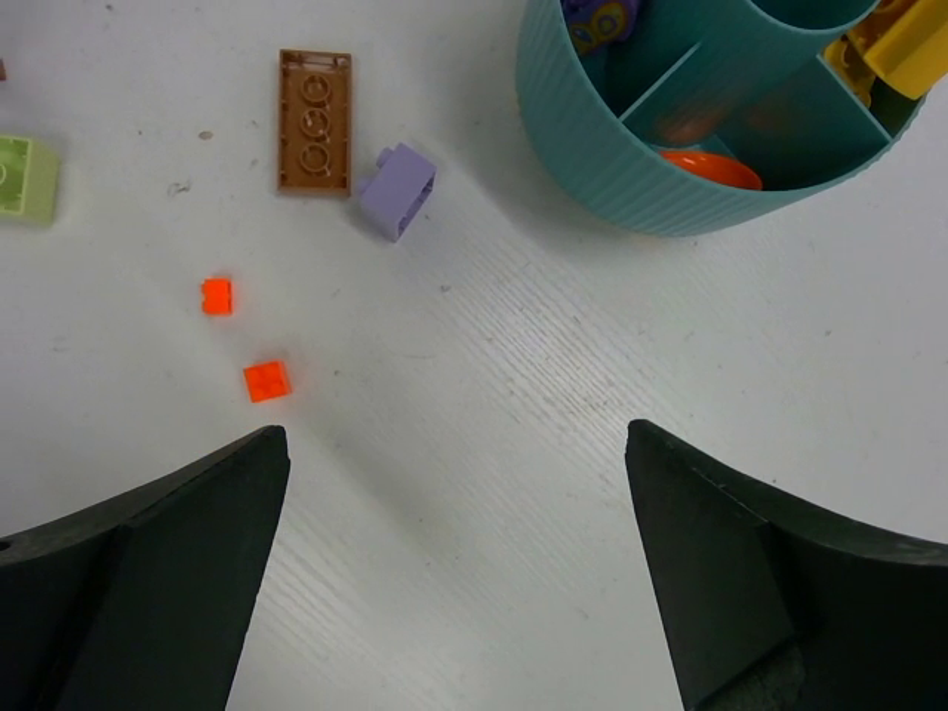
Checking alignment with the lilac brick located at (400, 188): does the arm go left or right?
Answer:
left
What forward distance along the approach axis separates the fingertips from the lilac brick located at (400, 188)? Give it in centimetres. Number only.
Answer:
13.4
